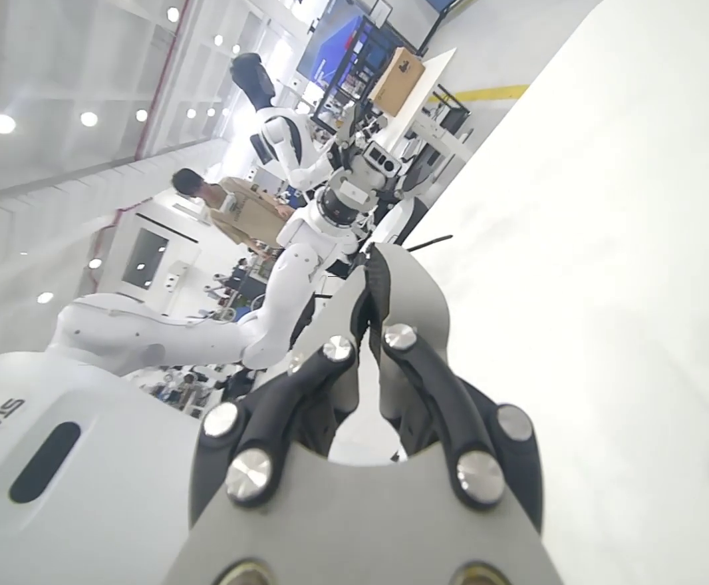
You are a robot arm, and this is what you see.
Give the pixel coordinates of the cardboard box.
(397, 81)
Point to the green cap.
Not visible
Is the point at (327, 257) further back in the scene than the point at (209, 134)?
No
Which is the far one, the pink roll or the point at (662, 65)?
No pink roll in view
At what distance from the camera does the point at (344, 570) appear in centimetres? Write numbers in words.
Five centimetres
